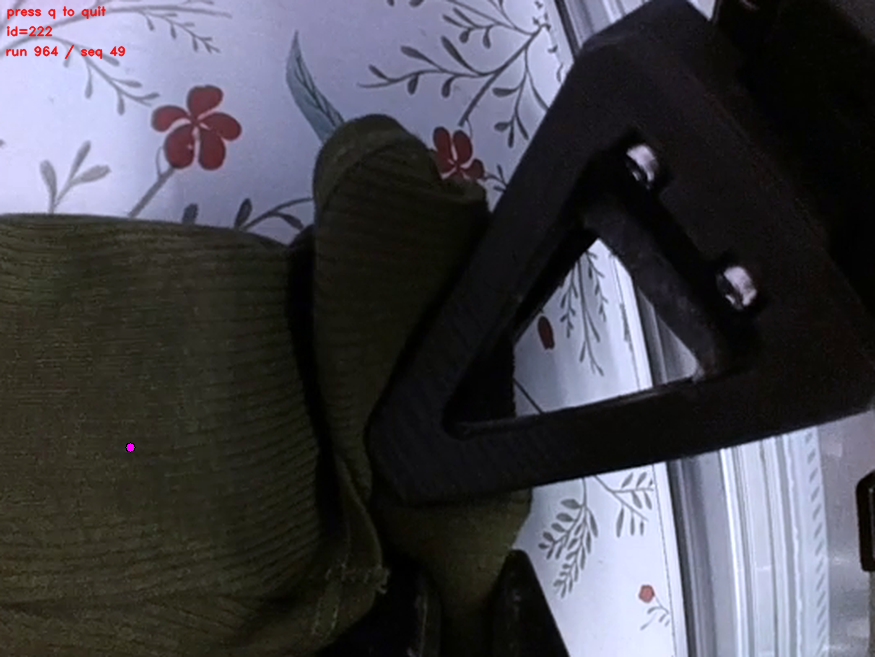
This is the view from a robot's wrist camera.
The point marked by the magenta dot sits 6.3 centimetres from the gripper's fingertips.
